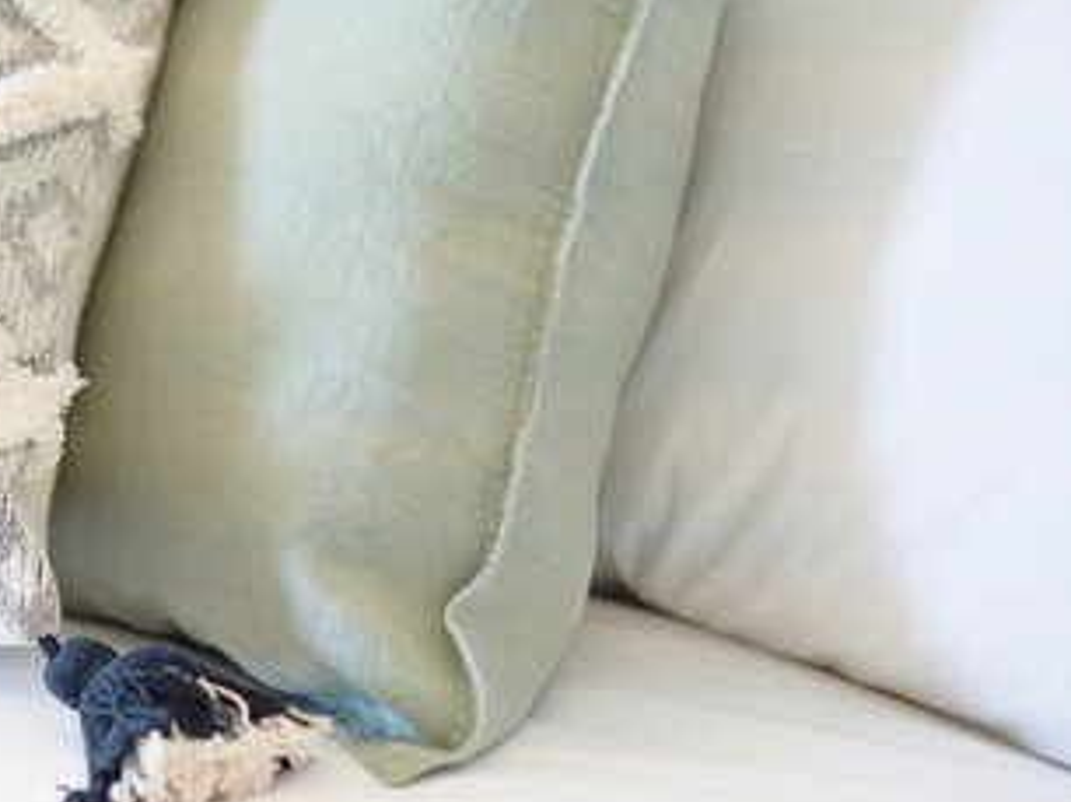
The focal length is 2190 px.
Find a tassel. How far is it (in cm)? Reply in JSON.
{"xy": [173, 730], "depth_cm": 75.8}
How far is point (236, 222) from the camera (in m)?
0.847
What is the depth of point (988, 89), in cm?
81.1
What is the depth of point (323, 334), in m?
0.809
